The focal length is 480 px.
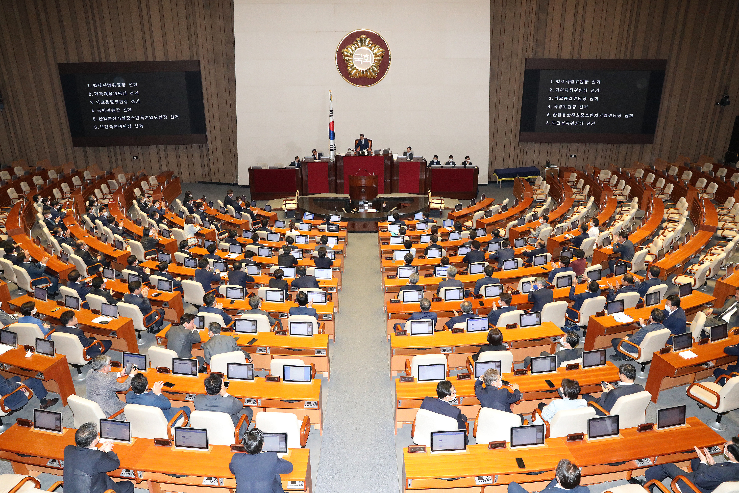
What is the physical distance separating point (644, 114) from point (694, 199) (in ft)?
20.7

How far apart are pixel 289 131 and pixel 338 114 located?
215 centimetres

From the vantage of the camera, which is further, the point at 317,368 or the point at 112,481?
the point at 317,368

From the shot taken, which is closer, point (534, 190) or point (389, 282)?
point (389, 282)

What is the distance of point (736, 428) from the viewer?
668 centimetres

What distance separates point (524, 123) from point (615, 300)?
44.4ft

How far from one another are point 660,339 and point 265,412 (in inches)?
229

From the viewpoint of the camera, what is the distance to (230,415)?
5.57 meters

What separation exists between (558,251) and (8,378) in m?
11.4

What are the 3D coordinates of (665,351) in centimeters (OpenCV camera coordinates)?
(439, 156, 718)

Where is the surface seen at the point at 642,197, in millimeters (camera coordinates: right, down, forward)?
(9042, -1636, 16031)

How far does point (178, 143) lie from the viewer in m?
20.3

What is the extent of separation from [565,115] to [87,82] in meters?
19.3

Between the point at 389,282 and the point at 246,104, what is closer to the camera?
the point at 389,282

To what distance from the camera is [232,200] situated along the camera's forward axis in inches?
618

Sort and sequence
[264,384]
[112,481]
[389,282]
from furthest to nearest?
[389,282], [264,384], [112,481]

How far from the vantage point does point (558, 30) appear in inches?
757

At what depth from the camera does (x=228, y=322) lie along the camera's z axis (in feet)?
26.4

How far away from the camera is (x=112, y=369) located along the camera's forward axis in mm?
6730

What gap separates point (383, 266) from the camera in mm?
10953

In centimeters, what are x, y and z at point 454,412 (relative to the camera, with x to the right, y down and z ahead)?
(97, 189, 553)

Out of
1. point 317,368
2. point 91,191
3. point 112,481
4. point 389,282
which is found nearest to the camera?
point 112,481

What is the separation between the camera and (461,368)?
310 inches
